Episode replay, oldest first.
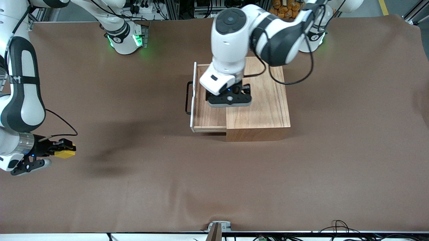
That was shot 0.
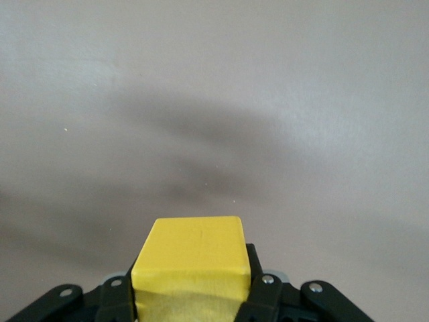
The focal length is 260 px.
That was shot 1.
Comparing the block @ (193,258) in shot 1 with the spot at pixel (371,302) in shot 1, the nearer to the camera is the block @ (193,258) in shot 1.
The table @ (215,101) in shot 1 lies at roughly 32.8 centimetres from the camera.
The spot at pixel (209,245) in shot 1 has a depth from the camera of 13.1 centimetres.
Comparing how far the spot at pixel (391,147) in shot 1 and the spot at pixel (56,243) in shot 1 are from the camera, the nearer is the spot at pixel (391,147) in shot 1.
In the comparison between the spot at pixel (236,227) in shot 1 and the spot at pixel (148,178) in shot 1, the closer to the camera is the spot at pixel (236,227) in shot 1.
